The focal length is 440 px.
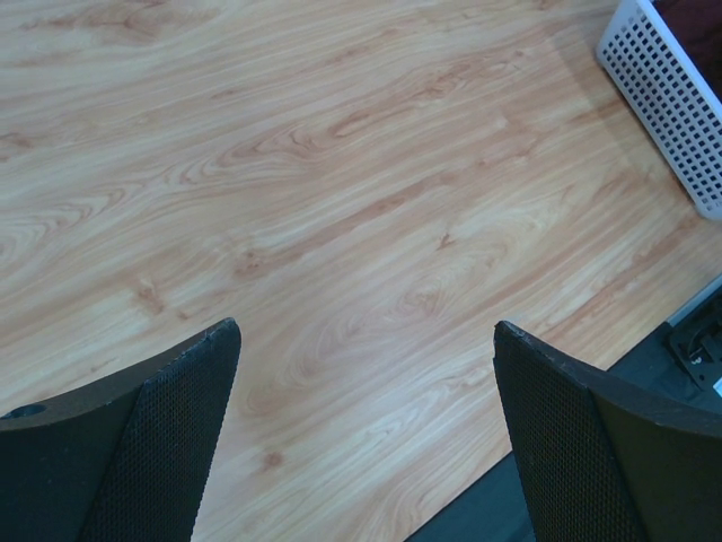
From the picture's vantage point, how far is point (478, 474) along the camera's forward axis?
396 millimetres

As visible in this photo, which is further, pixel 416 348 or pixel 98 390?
pixel 416 348

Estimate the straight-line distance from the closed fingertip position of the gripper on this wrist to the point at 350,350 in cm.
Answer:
25.5

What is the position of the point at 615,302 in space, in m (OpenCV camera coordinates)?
(0.276, 0.031, 0.488)

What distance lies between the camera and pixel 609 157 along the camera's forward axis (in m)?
0.55

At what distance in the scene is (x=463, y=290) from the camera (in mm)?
444

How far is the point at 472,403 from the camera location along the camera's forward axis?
1.356ft

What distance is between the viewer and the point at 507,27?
0.57 meters

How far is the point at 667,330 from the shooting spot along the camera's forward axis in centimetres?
49.2

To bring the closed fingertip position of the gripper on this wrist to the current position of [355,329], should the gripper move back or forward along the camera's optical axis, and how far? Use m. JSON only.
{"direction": "forward", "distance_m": 0.256}

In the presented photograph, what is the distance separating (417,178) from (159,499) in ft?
1.36

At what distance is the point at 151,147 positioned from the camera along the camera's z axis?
1.328 ft

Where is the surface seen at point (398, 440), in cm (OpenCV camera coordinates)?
(2.7, 14.7, 38.7)

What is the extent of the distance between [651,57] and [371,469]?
554 millimetres

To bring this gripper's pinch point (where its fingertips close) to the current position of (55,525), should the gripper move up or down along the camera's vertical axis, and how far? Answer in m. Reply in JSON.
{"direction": "down", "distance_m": 0.017}

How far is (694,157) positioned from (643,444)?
0.60 meters

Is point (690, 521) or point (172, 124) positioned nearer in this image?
point (690, 521)

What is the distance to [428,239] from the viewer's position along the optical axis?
0.45 m

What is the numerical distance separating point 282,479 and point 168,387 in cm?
29.6

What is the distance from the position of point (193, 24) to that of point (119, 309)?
0.30 m

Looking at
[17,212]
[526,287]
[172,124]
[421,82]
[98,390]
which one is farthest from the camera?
[421,82]

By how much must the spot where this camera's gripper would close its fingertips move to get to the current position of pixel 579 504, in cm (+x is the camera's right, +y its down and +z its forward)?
(4.4, 2.6, -6.0)

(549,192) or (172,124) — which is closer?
(172,124)

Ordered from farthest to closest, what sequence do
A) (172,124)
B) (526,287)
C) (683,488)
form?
(526,287)
(172,124)
(683,488)

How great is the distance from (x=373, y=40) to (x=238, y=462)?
46.3cm

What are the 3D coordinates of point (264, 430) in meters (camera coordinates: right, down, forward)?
(-0.086, 0.129, 0.362)

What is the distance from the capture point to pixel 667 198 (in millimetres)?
555
